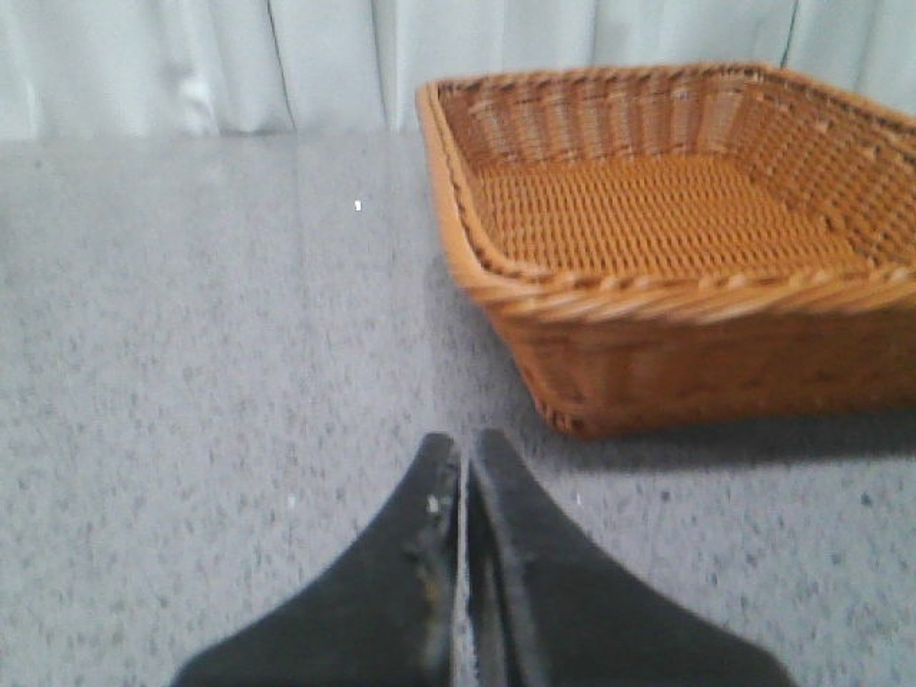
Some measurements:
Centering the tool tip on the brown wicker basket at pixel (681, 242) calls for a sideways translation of 11.7 cm right.
